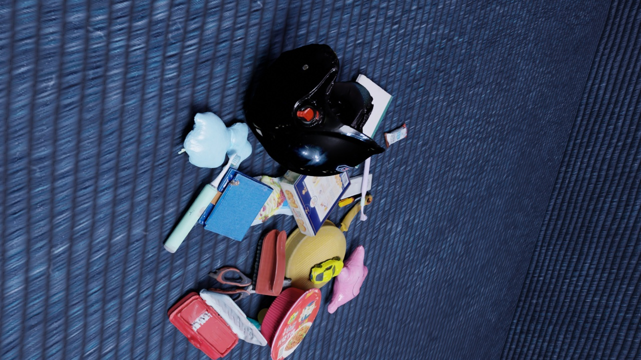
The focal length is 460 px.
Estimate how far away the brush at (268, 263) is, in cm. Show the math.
Edge pixels: (277, 229), (266, 295)
Physical size across the line of sight ≈ 14.7 cm
Apparent size = √((277 - 266)² + (295 - 229)²) = 67 px
Depth = focal length · physical size / apparent size = 460 · 14.7 / 67 = 100.9 cm
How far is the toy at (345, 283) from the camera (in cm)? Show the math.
Edge pixels: (361, 245), (331, 313)
Physical size across the line of sight ≈ 21.1 cm
Apparent size = √((361 - 331)² + (313 - 245)²) = 74 px
Depth = focal length · physical size / apparent size = 460 · 21.1 / 74 = 131.2 cm
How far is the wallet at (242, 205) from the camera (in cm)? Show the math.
Edge pixels: (251, 177), (220, 234)
Physical size across the line of sight ≈ 13.1 cm
Apparent size = √((251 - 220)² + (234 - 177)²) = 65 px
Depth = focal length · physical size / apparent size = 460 · 13.1 / 65 = 92.7 cm
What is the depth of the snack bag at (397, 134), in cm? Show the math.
Edge pixels: (385, 140), (407, 129)
Physical size across the line of sight ≈ 7.0 cm
Apparent size = √((407 - 385)² + (140 - 129)²) = 25 px
Depth = focal length · physical size / apparent size = 460 · 7.0 / 25 = 128.8 cm
